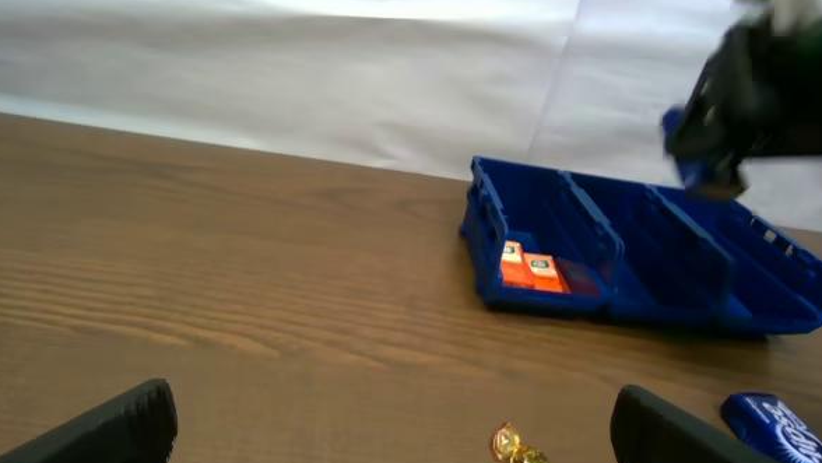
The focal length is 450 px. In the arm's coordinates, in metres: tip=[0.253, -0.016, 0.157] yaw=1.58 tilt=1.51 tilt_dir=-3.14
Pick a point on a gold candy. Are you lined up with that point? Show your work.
Gold candy: pixel (524, 462)
Spot straight below the gripper: below the image
Gap right in the image ≈ 0.103 m
Gap up in the image ≈ 0.102 m
Image right, in the arm's axes = (cos(yaw), sin(yaw)) = (cos(1.58), sin(1.58)) = (-0.009, 1.000)
Image up, in the arm's axes = (-sin(yaw), cos(yaw)) = (-1.000, -0.009)
Move = gap right * image right + gap up * image up = 0.103 * (-0.009, 1.000) + 0.102 * (-1.000, -0.009) = (-0.103, 0.102) m
Target = tip + move = (0.253, -0.016) + (-0.103, 0.102) = (0.150, 0.086) m
Distance to move = sqrt((-0.103)^2 + 0.102^2) = 0.145 m
Lined up (within 0.02 m)? 0.145 >= 0.02, so no
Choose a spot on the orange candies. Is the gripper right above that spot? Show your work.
Orange candies: pixel (531, 269)
Spot straight below the gripper: below the image
Gap right in the image ≈ 0.135 m
Gap up in the image ≈ 0.276 m
Image right, in the arm's axes = (cos(yaw), sin(yaw)) = (cos(1.58), sin(1.58)) = (-0.009, 1.000)
Image up, in the arm's axes = (-sin(yaw), cos(yaw)) = (-1.000, -0.009)
Move = gap right * image right + gap up * image up = 0.135 * (-0.009, 1.000) + 0.276 * (-1.000, -0.009) = (-0.277, 0.133) m
Target = tip + move = (0.253, -0.016) + (-0.277, 0.133) = (-0.024, 0.117) m
Distance to move = sqrt((-0.277)^2 + 0.133^2) = 0.307 m
Lined up (within 0.02 m)? 0.307 >= 0.02, so no
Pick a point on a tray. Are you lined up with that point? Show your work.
Tray: pixel (604, 302)
Spot straight below the gripper: below the image
Gap right in the image ≈ 0.190 m
Gap up in the image ≈ 0.244 m
Image right, in the arm's axes = (cos(yaw), sin(yaw)) = (cos(1.58), sin(1.58)) = (-0.009, 1.000)
Image up, in the arm's axes = (-sin(yaw), cos(yaw)) = (-1.000, -0.009)
Move = gap right * image right + gap up * image up = 0.190 * (-0.009, 1.000) + 0.244 * (-1.000, -0.009) = (-0.246, 0.188) m
Target = tip + move = (0.253, -0.016) + (-0.246, 0.188) = (0.007, 0.172) m
Distance to move = sqrt((-0.246)^2 + 0.188^2) = 0.310 m
Lined up (within 0.02 m)? 0.310 >= 0.02, so no
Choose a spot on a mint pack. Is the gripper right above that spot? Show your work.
Mint pack: pixel (783, 425)
Spot straight below the gripper: below the image
Gap right in the image ≈ 0.277 m
Gap up in the image ≈ 0.144 m
Image right, in the arm's axes = (cos(yaw), sin(yaw)) = (cos(1.58), sin(1.58)) = (-0.009, 1.000)
Image up, in the arm's axes = (-sin(yaw), cos(yaw)) = (-1.000, -0.009)
Move = gap right * image right + gap up * image up = 0.277 * (-0.009, 1.000) + 0.144 * (-1.000, -0.009) = (-0.146, 0.276) m
Target = tip + move = (0.253, -0.016) + (-0.146, 0.276) = (0.107, 0.260) m
Distance to move = sqrt((-0.146)^2 + 0.276^2) = 0.312 m
Lined up (within 0.02 m)? 0.312 >= 0.02, so no
